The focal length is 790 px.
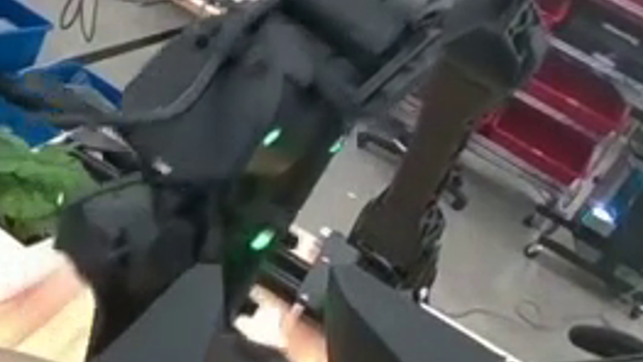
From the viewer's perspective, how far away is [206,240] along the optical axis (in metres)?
0.35

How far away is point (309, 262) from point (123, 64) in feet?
9.27

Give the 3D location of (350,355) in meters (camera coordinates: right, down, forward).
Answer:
(0.003, 0.020, 0.094)

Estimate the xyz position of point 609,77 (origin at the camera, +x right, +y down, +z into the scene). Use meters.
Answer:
(1.377, -0.506, 4.062)

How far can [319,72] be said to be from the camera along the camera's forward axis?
1.168 ft

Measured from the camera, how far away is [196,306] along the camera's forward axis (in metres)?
0.09

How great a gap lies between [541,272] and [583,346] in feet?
4.52

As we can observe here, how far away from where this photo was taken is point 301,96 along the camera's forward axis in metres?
0.34

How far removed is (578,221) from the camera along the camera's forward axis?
4136 mm

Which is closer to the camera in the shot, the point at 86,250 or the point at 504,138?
the point at 86,250

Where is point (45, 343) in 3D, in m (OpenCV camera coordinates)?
(-0.224, 0.132, 0.618)

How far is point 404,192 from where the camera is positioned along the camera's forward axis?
776mm

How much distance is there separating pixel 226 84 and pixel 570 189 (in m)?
4.08

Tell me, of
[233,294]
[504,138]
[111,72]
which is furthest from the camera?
[504,138]

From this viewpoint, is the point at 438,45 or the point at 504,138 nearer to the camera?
the point at 438,45

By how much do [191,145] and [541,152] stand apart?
426.0 cm

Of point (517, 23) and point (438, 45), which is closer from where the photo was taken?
point (438, 45)

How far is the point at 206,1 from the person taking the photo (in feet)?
6.96

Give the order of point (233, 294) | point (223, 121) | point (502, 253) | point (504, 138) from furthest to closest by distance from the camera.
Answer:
point (504, 138), point (502, 253), point (233, 294), point (223, 121)

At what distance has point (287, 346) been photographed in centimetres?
79.3

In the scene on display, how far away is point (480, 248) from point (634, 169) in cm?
86.3

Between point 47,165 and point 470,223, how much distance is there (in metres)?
3.60

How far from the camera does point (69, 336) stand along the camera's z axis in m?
0.64
